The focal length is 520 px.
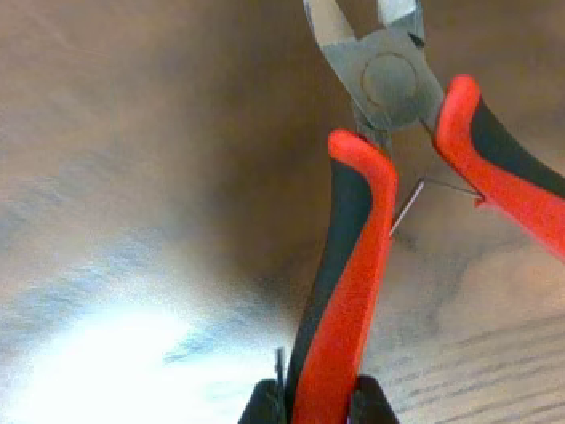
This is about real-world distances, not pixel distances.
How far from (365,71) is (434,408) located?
7.8cm

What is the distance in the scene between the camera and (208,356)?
11.4cm

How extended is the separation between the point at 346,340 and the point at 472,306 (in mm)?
44

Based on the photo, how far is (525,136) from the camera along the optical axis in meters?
0.105

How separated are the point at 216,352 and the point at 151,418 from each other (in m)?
0.022

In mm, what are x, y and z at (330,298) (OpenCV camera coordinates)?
(8, 14, 83)

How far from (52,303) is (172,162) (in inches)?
1.57

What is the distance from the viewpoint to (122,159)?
0.350 ft

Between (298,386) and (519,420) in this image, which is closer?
(298,386)

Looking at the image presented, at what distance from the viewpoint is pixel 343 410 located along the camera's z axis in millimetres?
82

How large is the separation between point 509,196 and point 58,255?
88mm

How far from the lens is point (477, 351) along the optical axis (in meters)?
0.114

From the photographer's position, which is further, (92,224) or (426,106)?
(92,224)

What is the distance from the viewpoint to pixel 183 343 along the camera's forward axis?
0.373ft

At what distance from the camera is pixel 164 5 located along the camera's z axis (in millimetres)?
101

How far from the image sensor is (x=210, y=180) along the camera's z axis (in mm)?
107

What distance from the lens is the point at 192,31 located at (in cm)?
10.2

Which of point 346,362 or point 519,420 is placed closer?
point 346,362

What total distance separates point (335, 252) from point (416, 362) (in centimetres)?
4.6

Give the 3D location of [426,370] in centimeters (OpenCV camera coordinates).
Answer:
(3.3, 3.6, 11.5)

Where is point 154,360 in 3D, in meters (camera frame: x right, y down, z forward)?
(-0.028, 0.033, 0.114)
